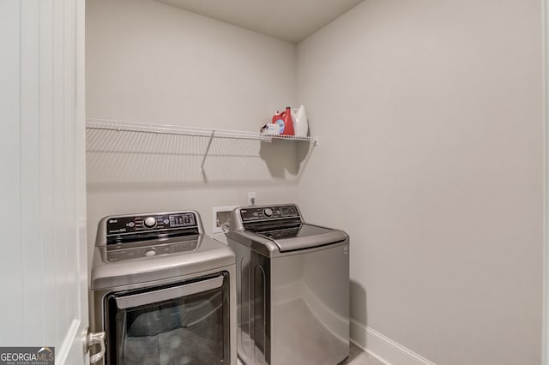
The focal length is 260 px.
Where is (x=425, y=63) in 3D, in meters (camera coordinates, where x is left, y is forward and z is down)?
(-0.89, 1.55, -0.70)

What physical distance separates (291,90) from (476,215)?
1.85 meters

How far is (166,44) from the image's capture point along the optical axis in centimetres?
196

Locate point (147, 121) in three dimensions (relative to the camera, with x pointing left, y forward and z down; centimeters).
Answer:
(91, 190, -44)

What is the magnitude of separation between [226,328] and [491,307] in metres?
1.33

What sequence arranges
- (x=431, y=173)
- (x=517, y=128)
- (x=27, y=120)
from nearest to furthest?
(x=27, y=120), (x=517, y=128), (x=431, y=173)

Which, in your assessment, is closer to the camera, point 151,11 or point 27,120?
point 27,120

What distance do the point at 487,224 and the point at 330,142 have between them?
1.21m

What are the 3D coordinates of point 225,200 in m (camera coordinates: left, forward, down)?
(0.41, 2.21, 0.15)

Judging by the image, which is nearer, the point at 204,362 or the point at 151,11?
the point at 204,362

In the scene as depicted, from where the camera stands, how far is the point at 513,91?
4.03 feet

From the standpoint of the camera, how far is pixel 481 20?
1.32 m

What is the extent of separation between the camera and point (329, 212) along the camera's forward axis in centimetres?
223

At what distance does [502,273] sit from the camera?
1.27m

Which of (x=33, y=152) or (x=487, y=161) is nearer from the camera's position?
(x=33, y=152)

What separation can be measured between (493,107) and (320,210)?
4.52 ft

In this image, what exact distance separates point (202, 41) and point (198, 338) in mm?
2077

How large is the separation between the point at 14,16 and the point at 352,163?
192cm

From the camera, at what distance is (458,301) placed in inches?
56.0

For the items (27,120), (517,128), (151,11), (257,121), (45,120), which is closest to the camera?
(27,120)

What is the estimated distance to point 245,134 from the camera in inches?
85.8

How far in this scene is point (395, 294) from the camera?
5.67 feet

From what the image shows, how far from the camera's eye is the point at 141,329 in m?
1.20
